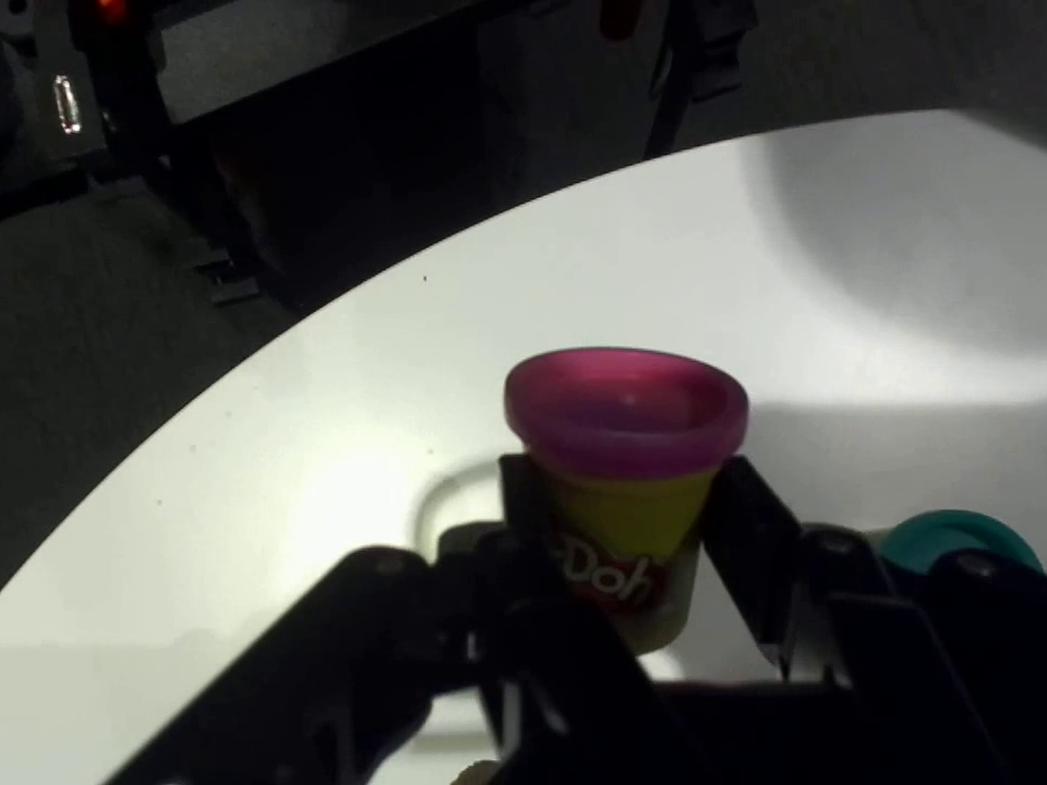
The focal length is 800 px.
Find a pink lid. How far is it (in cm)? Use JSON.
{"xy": [621, 412], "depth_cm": 18.3}
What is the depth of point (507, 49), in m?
1.14
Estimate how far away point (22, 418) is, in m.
1.12
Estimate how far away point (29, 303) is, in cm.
114.0
